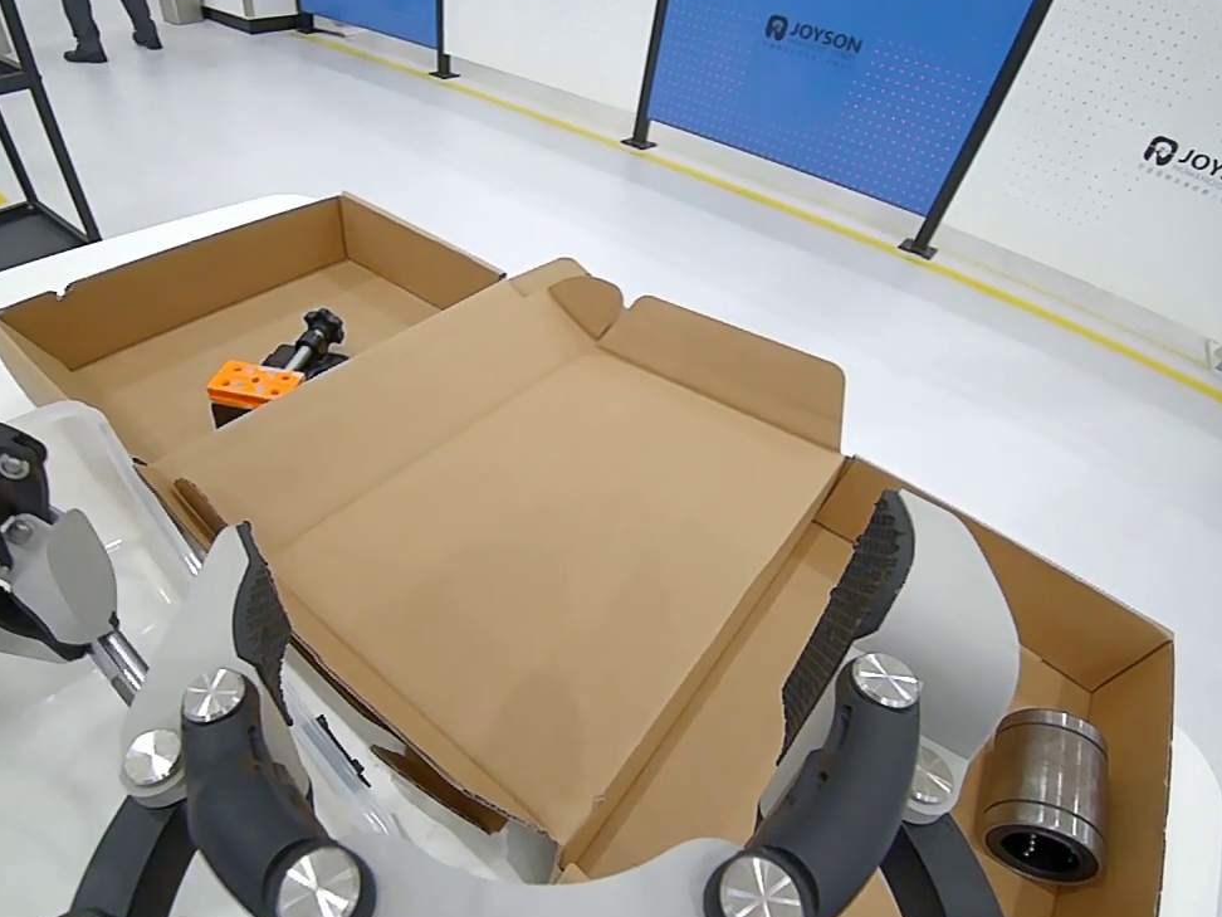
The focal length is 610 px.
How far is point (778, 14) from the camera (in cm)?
224.0
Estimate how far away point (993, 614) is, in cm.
8.5
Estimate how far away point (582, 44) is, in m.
2.783
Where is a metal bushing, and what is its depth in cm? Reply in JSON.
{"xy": [1047, 795], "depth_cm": 27.3}
